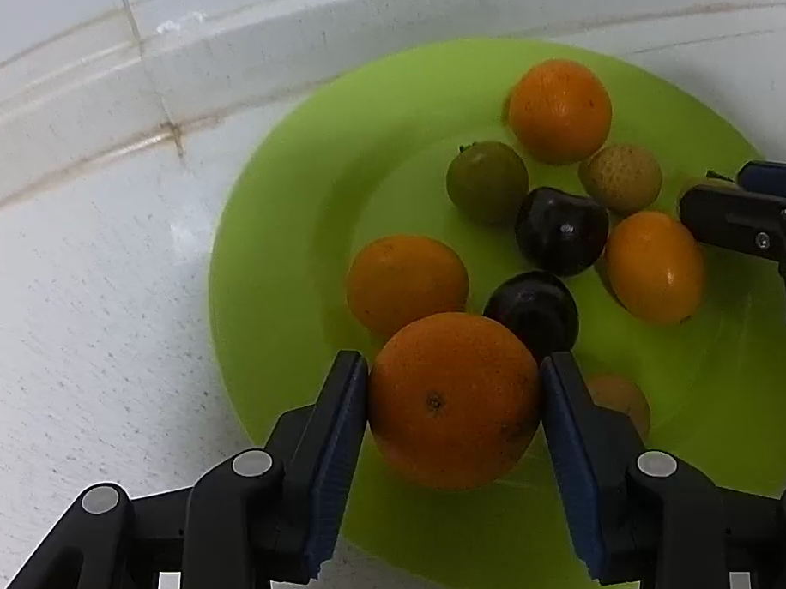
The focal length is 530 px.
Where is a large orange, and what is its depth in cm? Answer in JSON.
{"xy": [451, 403], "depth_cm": 10.1}
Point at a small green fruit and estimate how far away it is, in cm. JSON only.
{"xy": [486, 182], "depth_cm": 17.3}
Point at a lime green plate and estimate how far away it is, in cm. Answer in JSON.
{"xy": [288, 265], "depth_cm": 16.2}
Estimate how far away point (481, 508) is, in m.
0.123
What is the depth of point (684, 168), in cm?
20.0
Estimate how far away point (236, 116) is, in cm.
22.2
